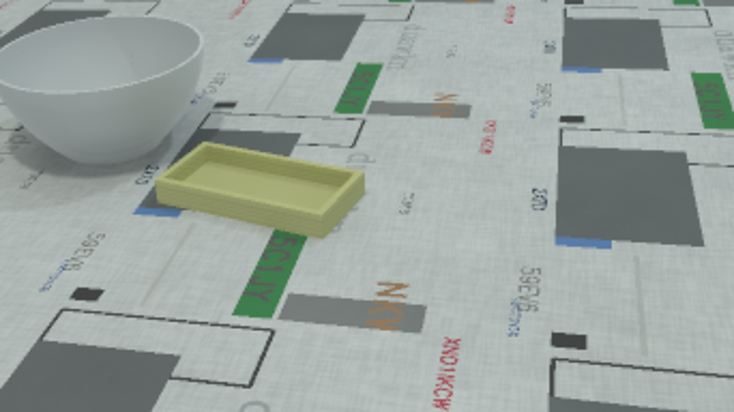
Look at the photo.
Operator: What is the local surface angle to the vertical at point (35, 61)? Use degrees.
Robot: 18
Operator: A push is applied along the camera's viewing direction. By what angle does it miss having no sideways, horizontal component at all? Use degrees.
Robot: 60
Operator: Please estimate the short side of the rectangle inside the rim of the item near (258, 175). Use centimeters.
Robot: 3
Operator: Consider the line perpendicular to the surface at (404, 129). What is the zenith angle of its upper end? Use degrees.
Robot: 0
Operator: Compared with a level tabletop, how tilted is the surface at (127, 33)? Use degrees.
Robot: 78
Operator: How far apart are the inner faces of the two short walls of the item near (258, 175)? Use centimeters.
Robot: 7
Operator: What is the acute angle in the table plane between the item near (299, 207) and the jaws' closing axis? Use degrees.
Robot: 31
